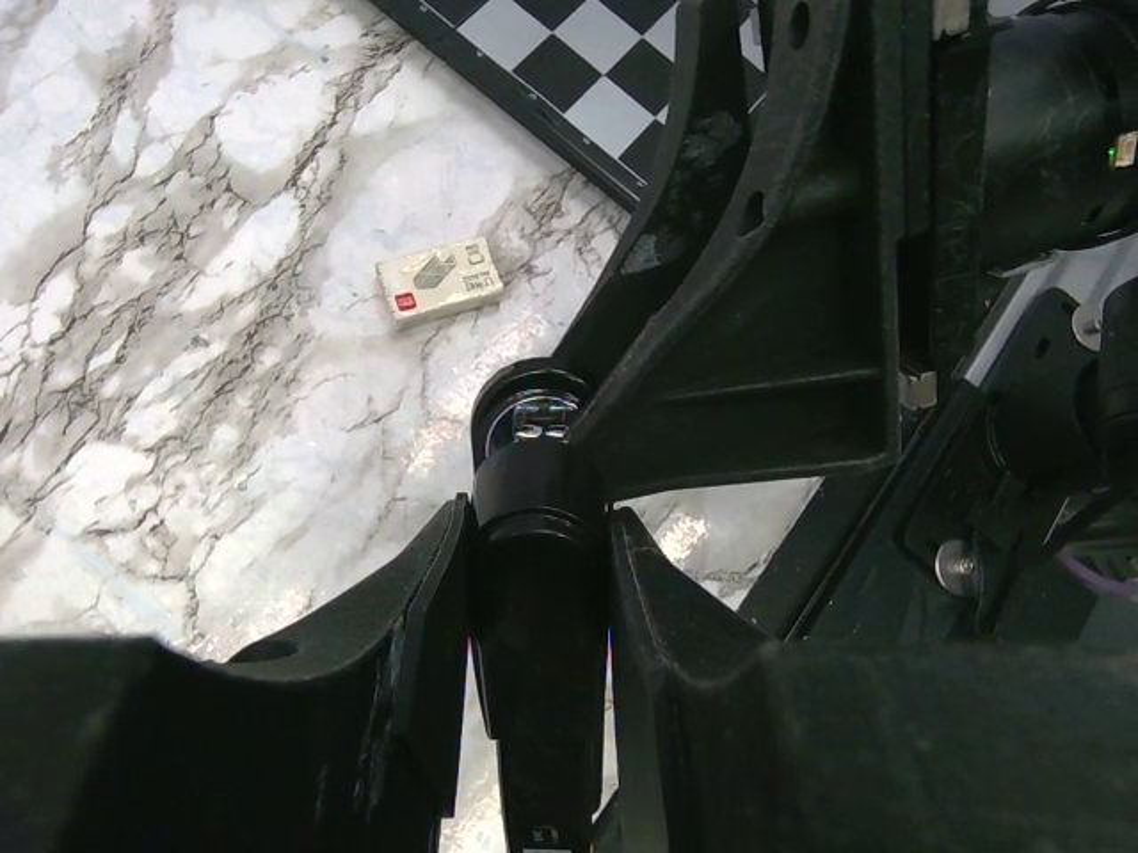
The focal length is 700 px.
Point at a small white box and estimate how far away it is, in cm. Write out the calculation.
Pixel: (448, 279)
Endpoints: (386, 297), (494, 267)
Span in the image = sqrt((494 - 386)**2 + (297 - 267)**2) = 112 px
Actual span ~ 5.3 cm
Distance = focal length * actual span / span in the image = 700 * 5.3 / 112 = 33.1 cm
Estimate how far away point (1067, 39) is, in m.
0.149
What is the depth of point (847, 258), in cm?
14.5
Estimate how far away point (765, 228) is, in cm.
13.4
